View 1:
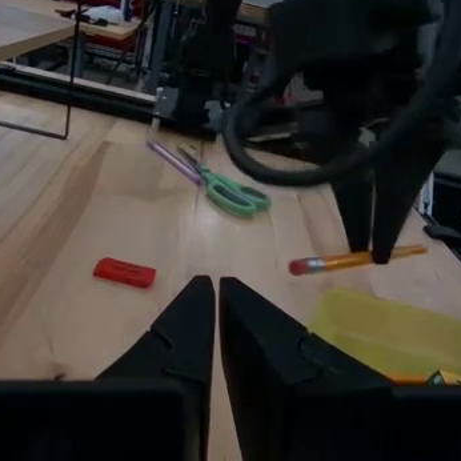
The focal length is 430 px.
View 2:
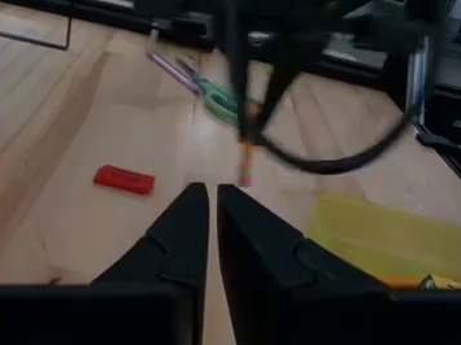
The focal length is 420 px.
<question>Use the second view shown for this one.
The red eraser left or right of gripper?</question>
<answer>left</answer>
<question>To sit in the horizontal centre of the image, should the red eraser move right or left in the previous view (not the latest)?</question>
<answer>right</answer>
